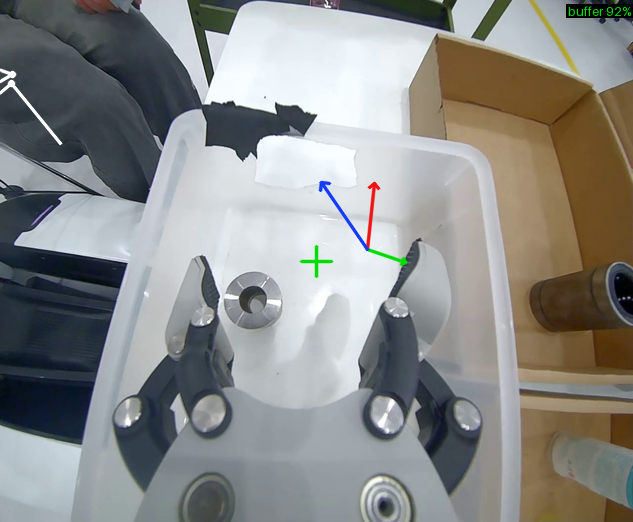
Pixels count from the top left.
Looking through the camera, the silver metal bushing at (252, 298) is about 6.6 in away.
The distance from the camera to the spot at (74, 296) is 18.6 in.
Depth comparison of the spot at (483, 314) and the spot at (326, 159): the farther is the spot at (326, 159).
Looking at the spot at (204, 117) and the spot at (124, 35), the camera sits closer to the spot at (204, 117).
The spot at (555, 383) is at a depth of 5.4 in.
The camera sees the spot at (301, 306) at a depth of 8.2 in.
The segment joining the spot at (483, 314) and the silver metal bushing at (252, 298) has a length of 5.7 in.
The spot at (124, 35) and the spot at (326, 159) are 21.1 in apart.
